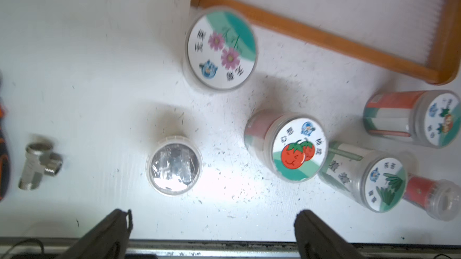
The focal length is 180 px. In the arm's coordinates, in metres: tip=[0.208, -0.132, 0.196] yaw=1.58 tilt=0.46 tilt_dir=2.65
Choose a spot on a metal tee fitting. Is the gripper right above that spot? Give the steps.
Metal tee fitting: at (40, 164)
Spot straight below the gripper: (189, 153)
Offset right in the image: about -0.183 m
Offset up in the image: about -0.012 m
Image right, in the arm's axes = (cos(yaw), sin(yaw)) = (cos(1.58), sin(1.58)) = (-0.009, 1.000)
Image up, in the arm's axes = (-sin(yaw), cos(yaw)) = (-1.000, -0.009)
Move = offset right * image right + offset up * image up = -0.183 * (-0.009, 1.000) + (-0.012) * (-1.000, -0.009) = (0.014, -0.183) m
New position = tip + move = (0.208, -0.132) + (0.014, -0.183) = (0.222, -0.315) m
Distance to move = sqrt(0.014^2 + (-0.183)^2) = 0.184 m
Lined up (within 0.02 m)? 0.184 >= 0.02, so no
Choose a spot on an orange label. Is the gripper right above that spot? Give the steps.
Orange label: at (398, 100)
Spot straight below the gripper: (189, 153)
Offset right in the image: about 0.346 m
Offset up in the image: about 0.065 m
Image right, in the arm's axes = (cos(yaw), sin(yaw)) = (cos(1.58), sin(1.58)) = (-0.009, 1.000)
Image up, in the arm's axes = (-sin(yaw), cos(yaw)) = (-1.000, -0.009)
Move = offset right * image right + offset up * image up = 0.346 * (-0.009, 1.000) + 0.065 * (-1.000, -0.009) = (-0.068, 0.345) m
New position = tip + move = (0.208, -0.132) + (-0.068, 0.345) = (0.140, 0.213) m
Distance to move = sqrt((-0.068)^2 + 0.345^2) = 0.352 m
Lined up (within 0.02 m)? 0.352 >= 0.02, so no
